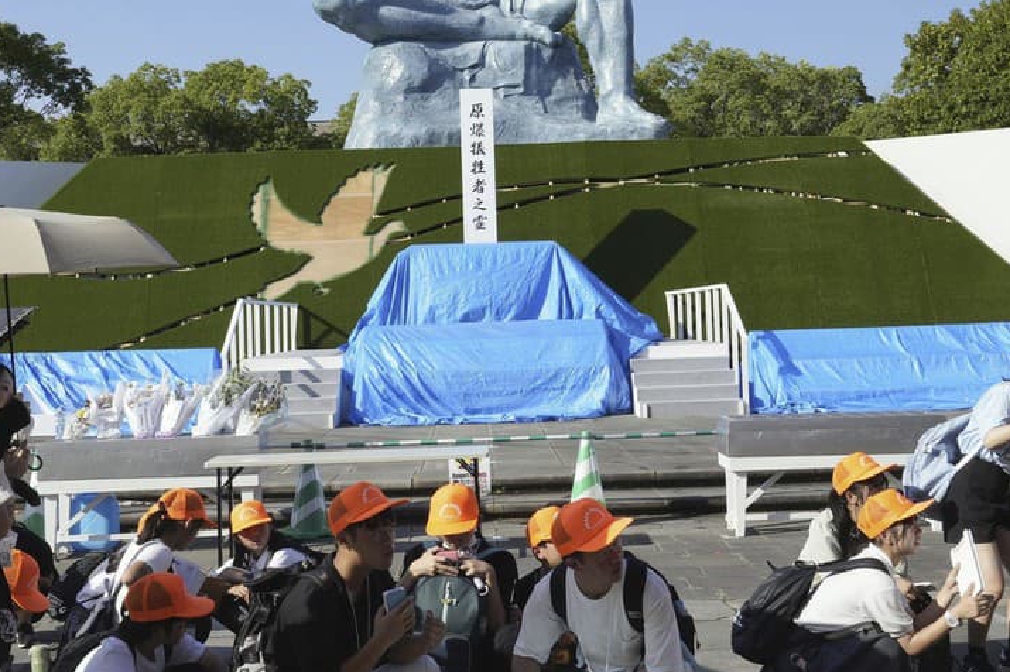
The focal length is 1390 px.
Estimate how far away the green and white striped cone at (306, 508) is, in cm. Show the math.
Edge pixels: (304, 465), (309, 542)
Actual size ≈ 36.2 cm
Size in pixels = √((309 − 304)² + (542 − 465)²) = 77 px
Distance from the camera = focal length × actual size ÷ size in pixels = 1390 × 36.2 ÷ 77 = 653.5 cm
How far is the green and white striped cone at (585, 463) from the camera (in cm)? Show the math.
Edge pixels: (585, 432), (580, 499)
Actual size ≈ 36.7 cm
Size in pixels = √((585 − 580)² + (499 − 432)²) = 67 px
Distance from the camera = focal length × actual size ÷ size in pixels = 1390 × 36.7 ÷ 67 = 761.4 cm
